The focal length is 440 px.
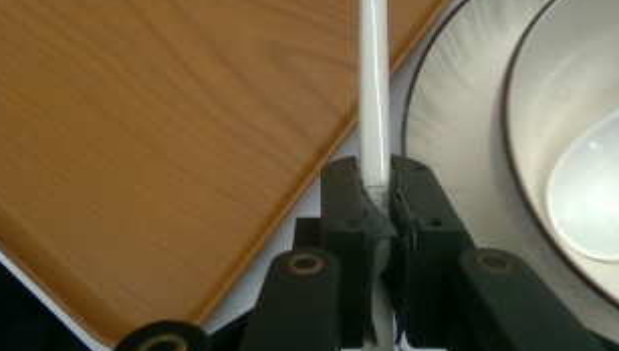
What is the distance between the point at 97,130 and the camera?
21.3cm

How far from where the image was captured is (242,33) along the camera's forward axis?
0.706ft

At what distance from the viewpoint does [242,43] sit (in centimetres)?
21.4

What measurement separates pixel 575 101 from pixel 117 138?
199 mm

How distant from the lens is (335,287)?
66mm

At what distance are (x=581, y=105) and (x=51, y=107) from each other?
23.8cm

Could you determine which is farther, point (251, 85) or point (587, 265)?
point (251, 85)

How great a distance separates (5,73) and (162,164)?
101 mm

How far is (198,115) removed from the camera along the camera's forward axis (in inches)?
8.16

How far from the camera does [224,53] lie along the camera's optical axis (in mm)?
214

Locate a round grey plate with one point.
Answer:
[448, 120]

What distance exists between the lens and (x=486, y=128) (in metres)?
0.188

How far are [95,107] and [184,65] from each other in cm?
4.7

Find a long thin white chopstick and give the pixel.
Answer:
(374, 59)

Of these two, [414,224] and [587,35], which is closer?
[414,224]

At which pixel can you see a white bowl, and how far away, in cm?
[603,39], 15.0 cm

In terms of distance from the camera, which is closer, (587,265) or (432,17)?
(587,265)

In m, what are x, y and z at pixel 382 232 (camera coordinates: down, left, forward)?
(0.011, -0.014, 0.085)

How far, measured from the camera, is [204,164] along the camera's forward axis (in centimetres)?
20.1

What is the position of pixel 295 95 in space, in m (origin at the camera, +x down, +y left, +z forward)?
(-0.037, 0.006, 0.203)

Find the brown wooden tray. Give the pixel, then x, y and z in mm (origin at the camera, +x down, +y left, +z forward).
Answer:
(140,91), at (-40, 81, 215)
